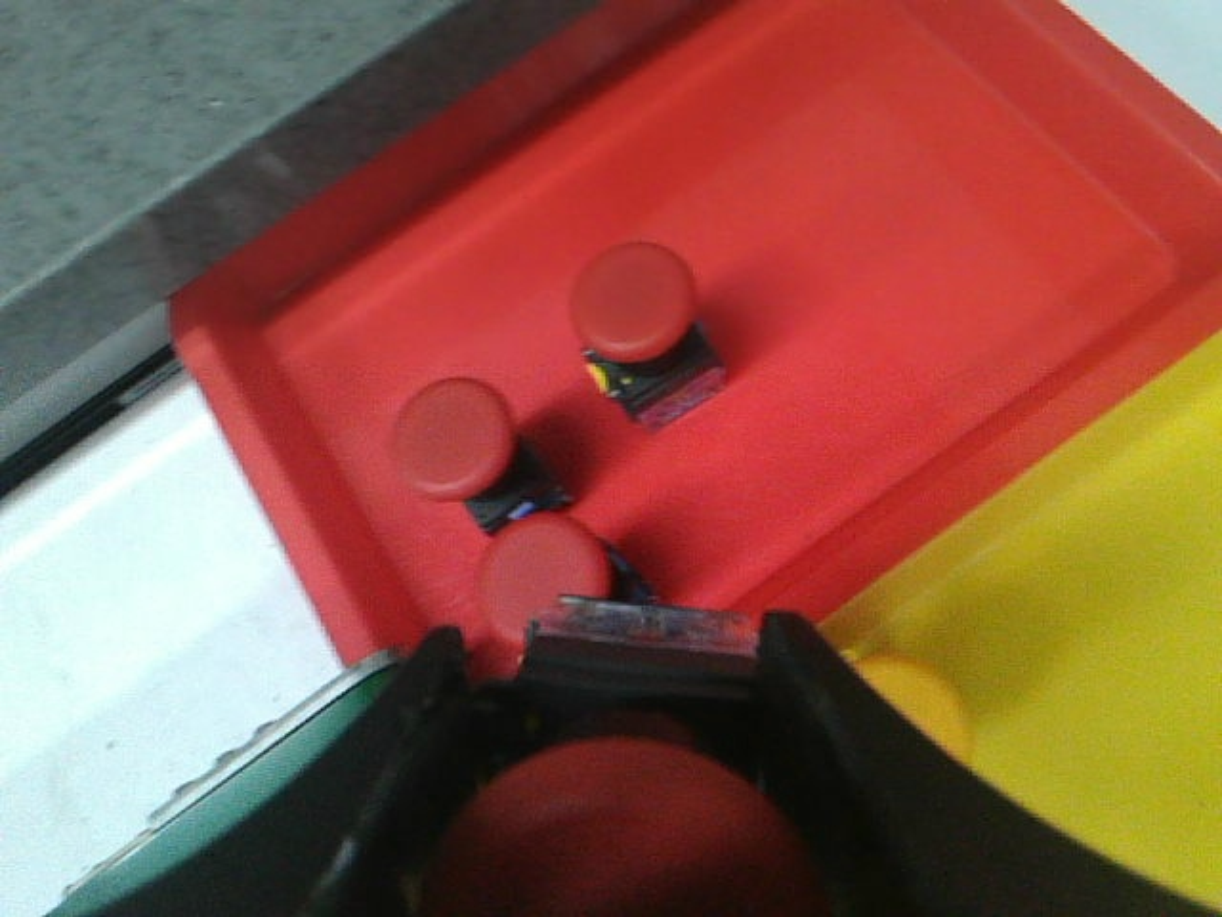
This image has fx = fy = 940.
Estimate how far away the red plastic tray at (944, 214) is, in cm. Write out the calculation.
Real span: about 33.8 cm
Edges: (281, 536), (1193, 115)
Span in pixels = sqrt((1193 - 281)^2 + (536 - 115)^2) = 1004 px
Distance from the camera = focal length * real span / span in pixels = 940 * 33.8 / 1004 = 31.6 cm
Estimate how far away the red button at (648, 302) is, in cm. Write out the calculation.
Real span: about 3.7 cm
Edges: (571, 302), (695, 302)
Span in pixels = 695 - 571 = 124 px
Distance from the camera = focal length * real span / span in pixels = 940 * 3.7 / 124 = 28.0 cm
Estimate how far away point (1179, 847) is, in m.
0.274
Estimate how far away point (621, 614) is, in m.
0.113
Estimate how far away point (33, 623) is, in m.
0.374
